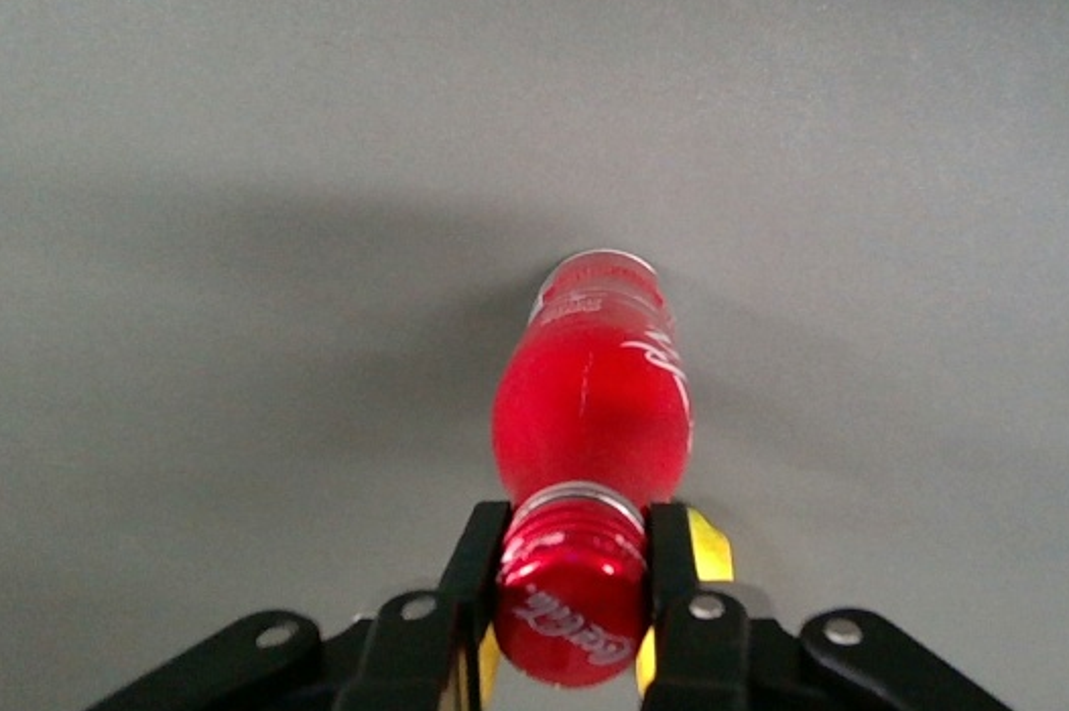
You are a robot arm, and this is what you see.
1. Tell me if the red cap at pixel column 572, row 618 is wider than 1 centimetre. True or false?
true
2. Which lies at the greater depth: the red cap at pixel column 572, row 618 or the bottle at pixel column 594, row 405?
bottle
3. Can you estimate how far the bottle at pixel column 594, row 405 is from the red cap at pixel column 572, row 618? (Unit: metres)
0.050
